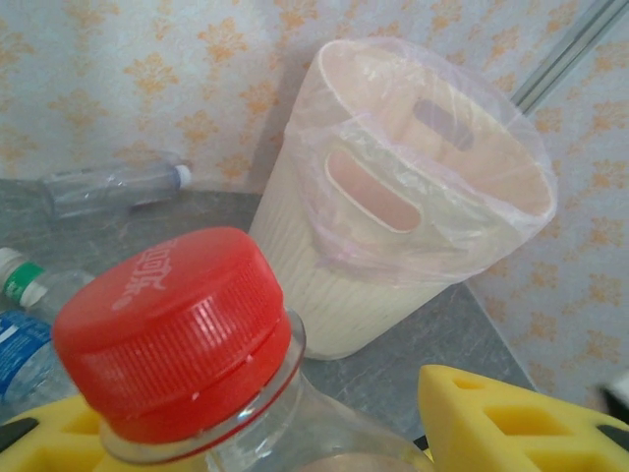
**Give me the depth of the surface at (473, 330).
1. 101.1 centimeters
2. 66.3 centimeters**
2

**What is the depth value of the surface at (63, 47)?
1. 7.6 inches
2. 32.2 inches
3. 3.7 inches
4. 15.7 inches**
4

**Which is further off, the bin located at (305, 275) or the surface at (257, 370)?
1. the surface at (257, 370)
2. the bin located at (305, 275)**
2

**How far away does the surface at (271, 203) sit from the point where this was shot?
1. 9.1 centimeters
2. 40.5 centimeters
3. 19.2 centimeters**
2

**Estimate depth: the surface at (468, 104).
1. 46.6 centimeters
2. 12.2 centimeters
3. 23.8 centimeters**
1

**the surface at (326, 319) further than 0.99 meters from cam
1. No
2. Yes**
1

